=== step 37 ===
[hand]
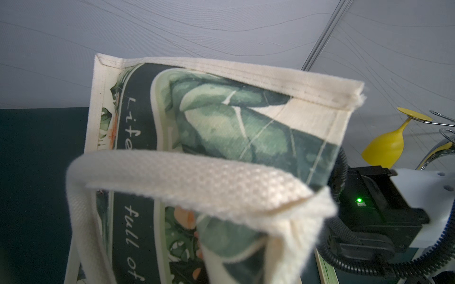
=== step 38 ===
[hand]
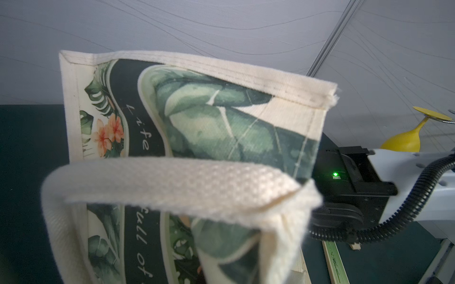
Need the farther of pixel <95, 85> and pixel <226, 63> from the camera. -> Pixel <95, 85>
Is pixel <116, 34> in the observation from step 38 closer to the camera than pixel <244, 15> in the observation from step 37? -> Yep
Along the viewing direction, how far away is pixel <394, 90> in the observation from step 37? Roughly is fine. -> 57 centimeters
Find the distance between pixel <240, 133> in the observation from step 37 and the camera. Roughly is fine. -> 7 centimeters
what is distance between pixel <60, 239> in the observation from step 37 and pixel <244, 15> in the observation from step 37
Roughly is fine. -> 70 centimeters
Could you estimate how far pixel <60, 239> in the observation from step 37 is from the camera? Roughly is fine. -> 28 centimeters
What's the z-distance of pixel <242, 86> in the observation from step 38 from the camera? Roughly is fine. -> 7 centimeters
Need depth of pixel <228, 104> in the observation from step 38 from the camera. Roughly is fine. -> 7 centimeters
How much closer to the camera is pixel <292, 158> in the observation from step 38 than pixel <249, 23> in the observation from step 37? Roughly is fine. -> 50 centimeters
